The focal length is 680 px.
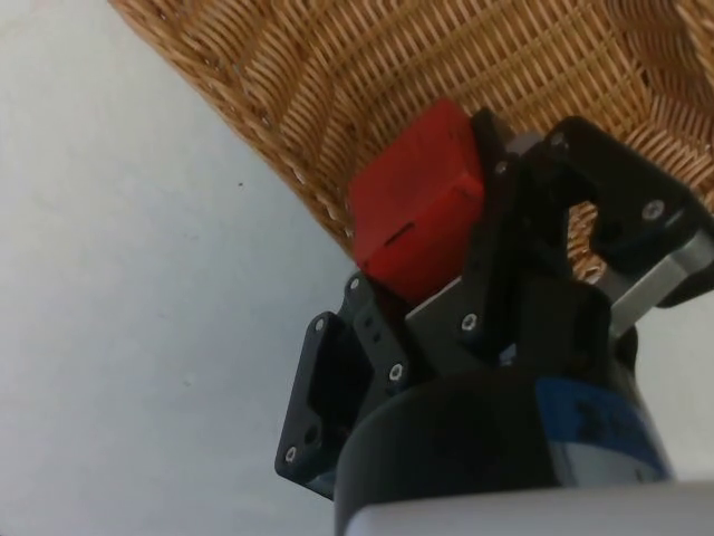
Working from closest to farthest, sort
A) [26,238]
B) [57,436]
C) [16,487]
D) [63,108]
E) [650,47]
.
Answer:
[650,47] → [63,108] → [26,238] → [57,436] → [16,487]

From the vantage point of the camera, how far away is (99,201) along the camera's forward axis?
0.398 meters

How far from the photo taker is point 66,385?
0.502 m

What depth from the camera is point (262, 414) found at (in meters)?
0.525

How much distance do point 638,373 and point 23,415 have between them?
0.462 metres

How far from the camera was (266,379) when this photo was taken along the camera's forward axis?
49.9 cm

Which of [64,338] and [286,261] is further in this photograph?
[64,338]

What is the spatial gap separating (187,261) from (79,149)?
0.300 ft

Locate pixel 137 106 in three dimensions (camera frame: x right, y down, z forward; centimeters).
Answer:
(-11.7, -9.2, 36.0)

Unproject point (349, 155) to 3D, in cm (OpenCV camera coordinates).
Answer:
(-0.5, -6.3, 34.2)

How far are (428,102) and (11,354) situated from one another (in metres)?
0.341

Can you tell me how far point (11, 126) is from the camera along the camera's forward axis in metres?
0.368

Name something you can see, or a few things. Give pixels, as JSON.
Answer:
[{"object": "cube", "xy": [414, 216]}]

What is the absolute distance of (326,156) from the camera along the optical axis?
330mm

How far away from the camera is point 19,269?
16.96 inches

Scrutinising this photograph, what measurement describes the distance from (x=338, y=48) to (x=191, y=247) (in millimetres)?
160

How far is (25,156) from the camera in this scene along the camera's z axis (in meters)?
0.379

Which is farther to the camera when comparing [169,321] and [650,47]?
[169,321]
